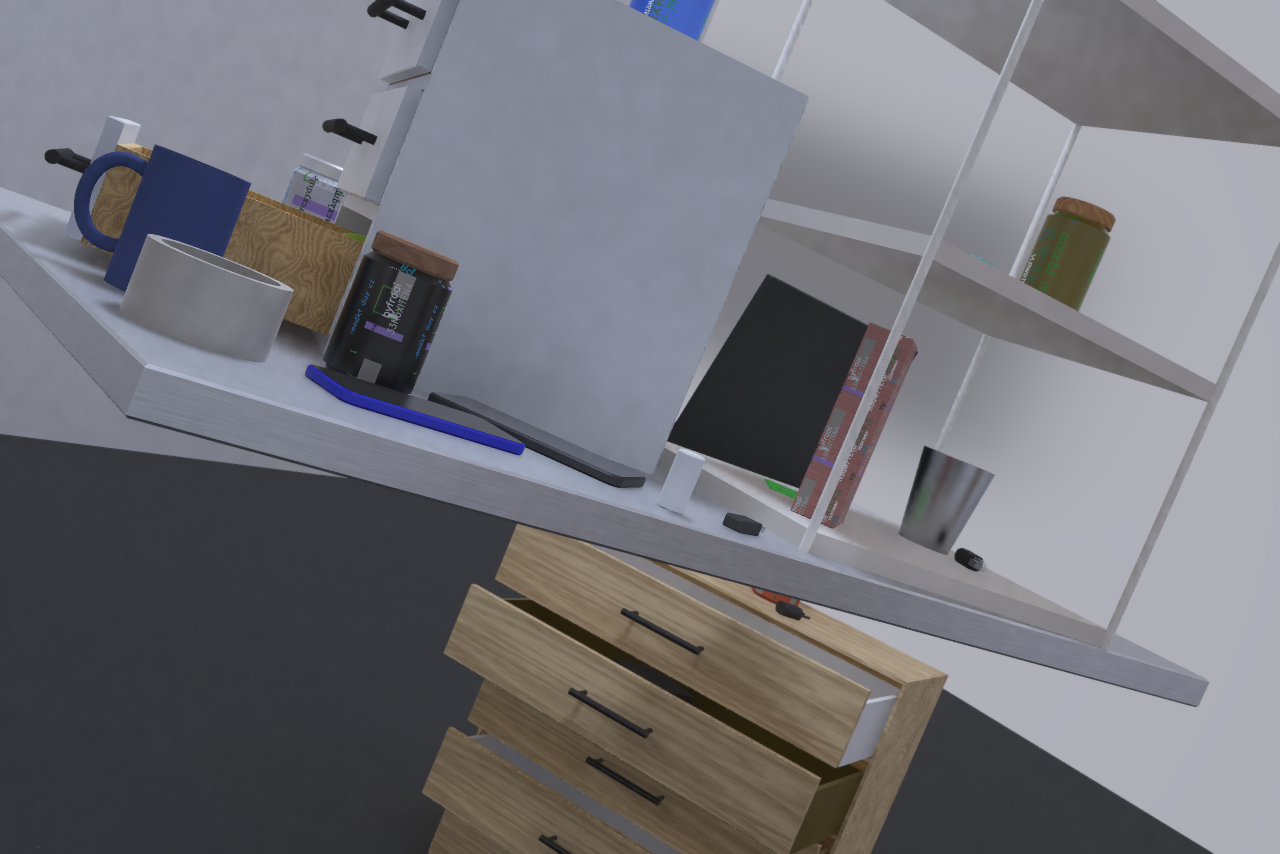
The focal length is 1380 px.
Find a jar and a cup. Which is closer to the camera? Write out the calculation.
Jar: pixel (391, 313), depth ≈ 92.5 cm
Cup: pixel (942, 500), depth ≈ 131.6 cm
Compare the depths: 92.5 < 131.6
Closer to the camera: jar
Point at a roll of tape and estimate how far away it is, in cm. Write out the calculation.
Position in the image: (206, 299)
Edges: (133, 272), (278, 327)
Span in the image = √((278 − 133)² + (327 − 272)²) = 155 px
Actual span ≈ 9.0 cm
Distance from the camera = focal length × actual span ÷ span in the image = 1380 × 9.0 ÷ 155 = 80.1 cm
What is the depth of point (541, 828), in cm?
221.6
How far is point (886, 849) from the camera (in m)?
3.533
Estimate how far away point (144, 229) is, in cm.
92.3
